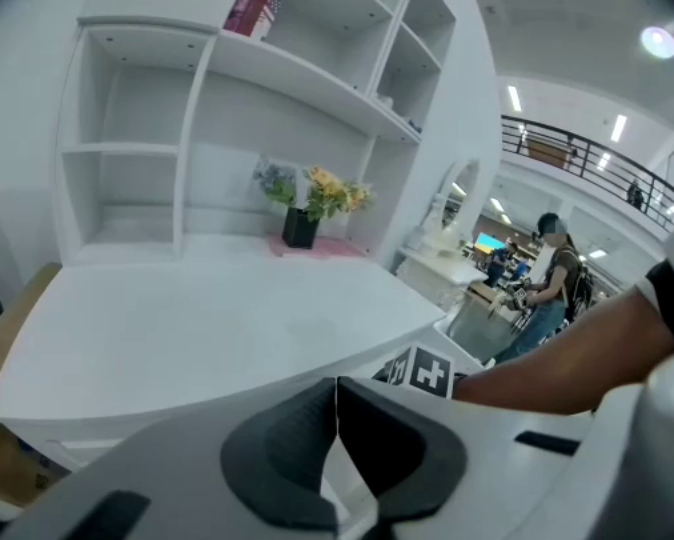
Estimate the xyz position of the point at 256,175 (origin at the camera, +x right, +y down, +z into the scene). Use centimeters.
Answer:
(-25.0, -30.0, 58.1)

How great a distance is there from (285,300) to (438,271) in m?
1.04

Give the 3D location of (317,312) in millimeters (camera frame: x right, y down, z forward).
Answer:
(-41, 90, 415)

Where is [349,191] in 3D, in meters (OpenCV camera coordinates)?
(0.035, -0.219, 0.544)

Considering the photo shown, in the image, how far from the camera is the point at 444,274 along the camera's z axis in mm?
1137

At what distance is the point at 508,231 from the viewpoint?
140.75 inches

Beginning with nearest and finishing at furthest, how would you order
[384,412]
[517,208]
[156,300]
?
1. [384,412]
2. [156,300]
3. [517,208]

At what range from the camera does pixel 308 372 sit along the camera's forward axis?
277 mm

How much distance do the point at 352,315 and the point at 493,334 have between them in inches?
120.29

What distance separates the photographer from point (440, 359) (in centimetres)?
22.4

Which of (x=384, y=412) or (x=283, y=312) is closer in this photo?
(x=384, y=412)

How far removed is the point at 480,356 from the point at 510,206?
3.54 m

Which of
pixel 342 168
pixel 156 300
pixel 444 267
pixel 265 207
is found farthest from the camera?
pixel 444 267

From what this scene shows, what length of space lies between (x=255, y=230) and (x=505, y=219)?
495.4cm

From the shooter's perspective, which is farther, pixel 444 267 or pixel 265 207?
pixel 444 267

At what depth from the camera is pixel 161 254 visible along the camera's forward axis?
1.356 feet

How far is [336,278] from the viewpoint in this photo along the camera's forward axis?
0.60 m

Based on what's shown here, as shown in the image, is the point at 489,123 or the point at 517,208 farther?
the point at 517,208

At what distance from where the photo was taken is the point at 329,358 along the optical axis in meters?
0.31

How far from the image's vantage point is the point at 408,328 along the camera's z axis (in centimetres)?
46.9

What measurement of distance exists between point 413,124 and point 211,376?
87.5cm

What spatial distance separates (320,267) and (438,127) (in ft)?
3.73

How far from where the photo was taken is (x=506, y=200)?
11.448ft
